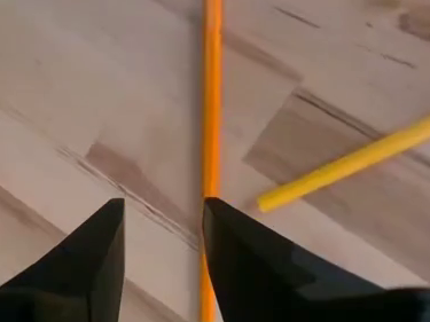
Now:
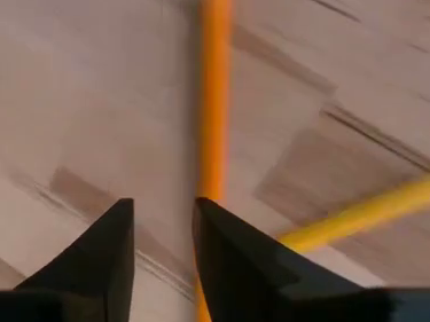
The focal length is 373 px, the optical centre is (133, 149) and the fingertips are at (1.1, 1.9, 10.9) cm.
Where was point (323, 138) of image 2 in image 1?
[295, 115]
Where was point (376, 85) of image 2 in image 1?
[333, 74]
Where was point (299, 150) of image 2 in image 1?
[277, 125]
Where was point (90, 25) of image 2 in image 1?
[119, 32]
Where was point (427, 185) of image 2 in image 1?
[374, 150]
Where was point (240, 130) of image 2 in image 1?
[232, 110]
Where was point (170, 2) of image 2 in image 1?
[179, 14]
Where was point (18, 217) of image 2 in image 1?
[61, 183]
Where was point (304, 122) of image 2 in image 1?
[280, 103]
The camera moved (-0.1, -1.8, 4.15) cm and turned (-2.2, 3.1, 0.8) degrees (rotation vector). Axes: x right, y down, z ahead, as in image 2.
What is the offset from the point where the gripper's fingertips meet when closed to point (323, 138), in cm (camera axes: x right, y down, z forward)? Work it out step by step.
Same point in image 1: (295, 115)
Lens distortion: small
With the camera's turn undone = (295, 115) rotated by (2.2, -3.1, -0.8) degrees = (272, 99)
Shift in x = 272 − 323 = -51 px
Pixels from centre = 272 − 133 = 139 px
Depth = (focal length × move right − pixels from centre × move ahead) ÷ shift = (373 × (-0.1) − 139 × 4.15) ÷ (-51) = (-37.3 − 576.85) ÷ (-51) = -614.15 ÷ (-51) = 12.0 cm
Right of the camera = (x − centre x) × depth ÷ focal length = (323 − 133) × 12.0 ÷ 373 = 6.1 cm
Down from the camera = (y − centre y) × depth ÷ focal length = (138 − 149) × 12.0 ÷ 373 = -0.4 cm
Offset = (right, down, depth) − fingertips = (6.1, -0.4, 12.0) − (1.1, 1.9, 10.9) = (5.0, -2.3, 1.1) cm
Between the fingers? no
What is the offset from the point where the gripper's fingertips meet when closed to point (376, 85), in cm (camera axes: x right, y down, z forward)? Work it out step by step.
Same point in image 1: (333, 74)
Lens distortion: small
With the camera's turn undone = (333, 74) rotated by (2.2, -3.1, -0.8) degrees = (308, 59)
Shift in x = 308 − 376 = -68 px
Pixels from centre = 308 − 133 = 175 px
Depth = (focal length × move right − pixels from centre × move ahead) ÷ shift = (373 × (-0.1) − 175 × 4.15) ÷ (-68) = (-37.3 − 726.25) ÷ (-68) = -763.55 ÷ (-68) = 11.2 cm
Right of the camera = (x − centre x) × depth ÷ focal length = (376 − 133) × 11.2 ÷ 373 = 7.3 cm
Down from the camera = (y − centre y) × depth ÷ focal length = (85 − 149) × 11.2 ÷ 373 = -1.9 cm
Offset = (right, down, depth) − fingertips = (7.3, -1.9, 11.2) − (1.1, 1.9, 10.9) = (6.2, -3.8, 0.3) cm
Between the fingers? no
